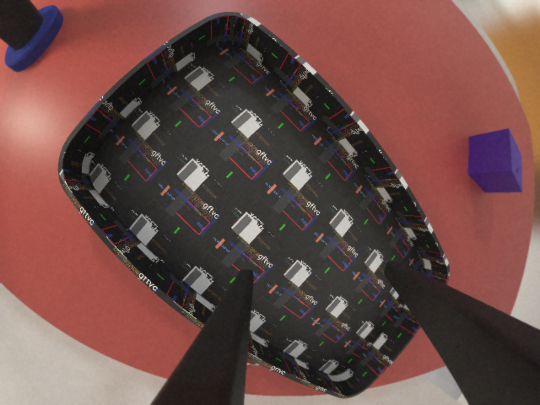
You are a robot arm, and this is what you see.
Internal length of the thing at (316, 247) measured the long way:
12.4 inches
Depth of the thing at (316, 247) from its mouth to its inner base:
1.4 inches
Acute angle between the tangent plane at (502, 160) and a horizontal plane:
90 degrees
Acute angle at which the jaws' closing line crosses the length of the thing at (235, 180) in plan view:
45 degrees
